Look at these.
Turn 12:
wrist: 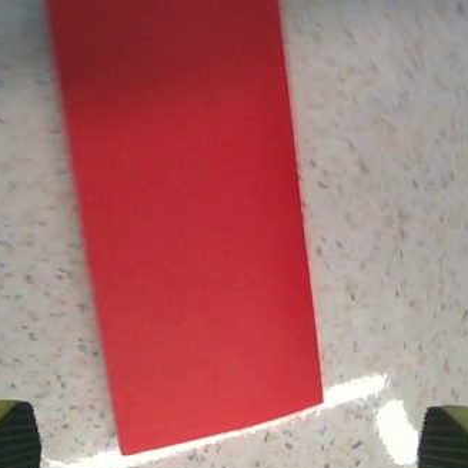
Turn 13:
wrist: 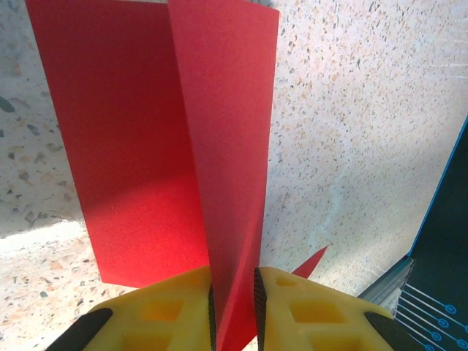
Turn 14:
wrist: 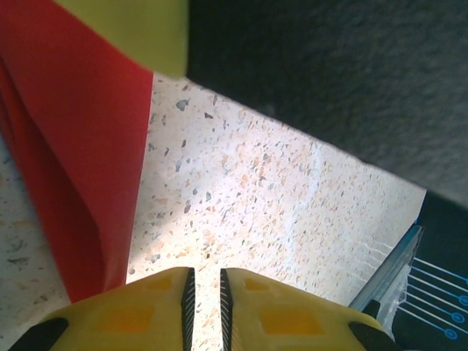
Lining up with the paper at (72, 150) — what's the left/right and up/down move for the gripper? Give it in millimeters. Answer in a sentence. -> The offset is 30 mm to the left and 40 mm up.
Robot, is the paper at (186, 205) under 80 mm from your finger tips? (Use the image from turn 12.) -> no
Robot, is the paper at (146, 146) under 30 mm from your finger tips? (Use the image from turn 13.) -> no
